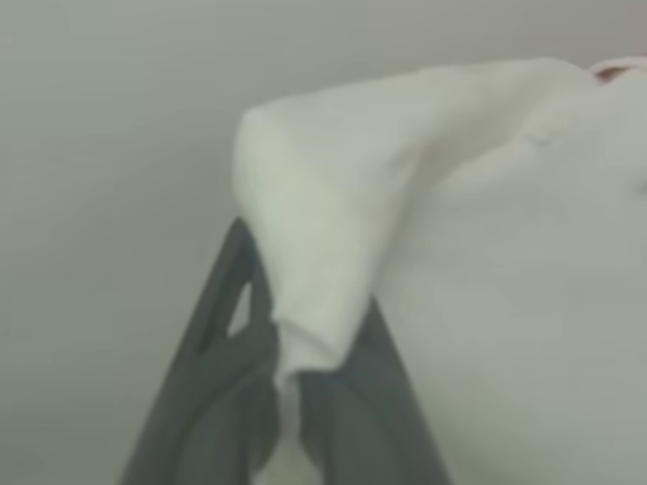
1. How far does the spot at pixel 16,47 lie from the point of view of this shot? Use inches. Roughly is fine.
11 inches
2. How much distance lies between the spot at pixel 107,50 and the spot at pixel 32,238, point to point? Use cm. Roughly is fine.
7 centimetres
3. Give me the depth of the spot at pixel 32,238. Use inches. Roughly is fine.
11 inches
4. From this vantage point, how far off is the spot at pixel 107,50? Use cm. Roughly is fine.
28 centimetres
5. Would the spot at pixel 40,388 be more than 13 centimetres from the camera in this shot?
Yes
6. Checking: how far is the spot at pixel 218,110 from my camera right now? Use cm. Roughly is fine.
30 centimetres
